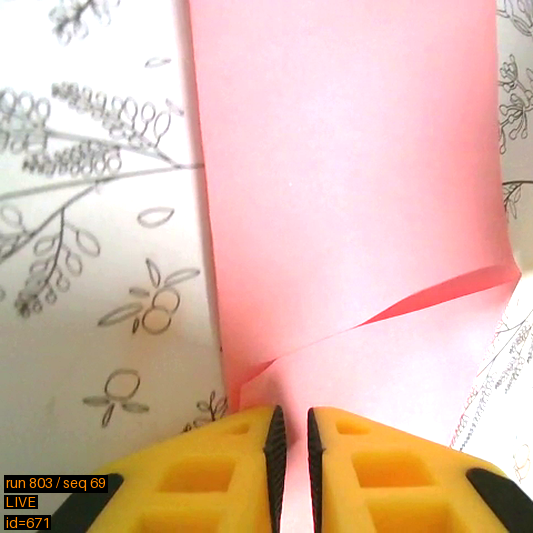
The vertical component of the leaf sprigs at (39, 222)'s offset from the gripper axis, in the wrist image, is 1.9 inches up.
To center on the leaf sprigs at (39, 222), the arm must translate left.
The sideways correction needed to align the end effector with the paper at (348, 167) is 0.5 inches to the right.
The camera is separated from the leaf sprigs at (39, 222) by 2.7 inches.
